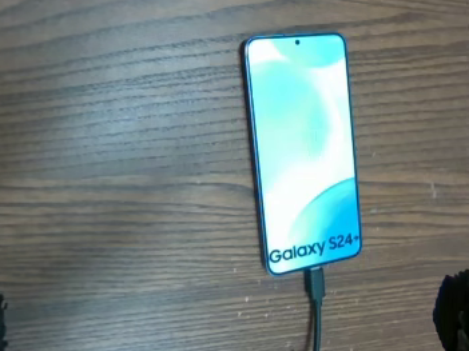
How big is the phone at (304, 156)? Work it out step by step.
Physical size ≈ 15.6 cm
Edges: (293, 34), (314, 266)
Apparent size = √((314 − 293)² + (266 − 34)²) = 233 px
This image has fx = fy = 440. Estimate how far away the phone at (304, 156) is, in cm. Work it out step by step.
Depth = focal length × physical size / apparent size = 440 × 15.6 / 233 = 29.5 cm
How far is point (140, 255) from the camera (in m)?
0.27
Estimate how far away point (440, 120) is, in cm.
33.5
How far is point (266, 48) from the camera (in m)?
0.28
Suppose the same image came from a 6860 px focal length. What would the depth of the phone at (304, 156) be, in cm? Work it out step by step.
Depth = focal length × physical size / apparent size = 6860 × 15.6 / 233 = 459.3 cm
